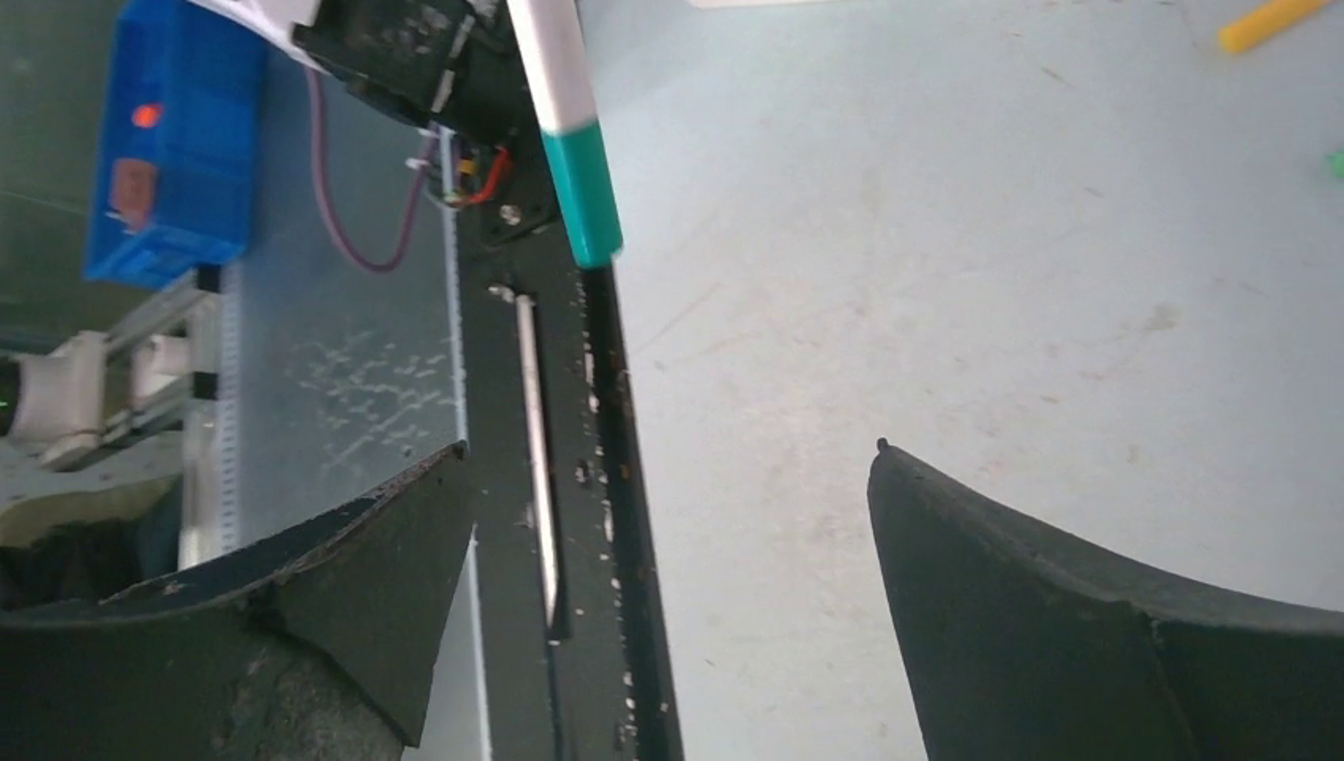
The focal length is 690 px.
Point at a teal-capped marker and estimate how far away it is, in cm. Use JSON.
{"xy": [580, 198], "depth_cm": 14.6}
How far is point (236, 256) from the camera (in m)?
0.731
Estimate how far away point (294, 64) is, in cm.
72.0
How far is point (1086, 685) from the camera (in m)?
0.070
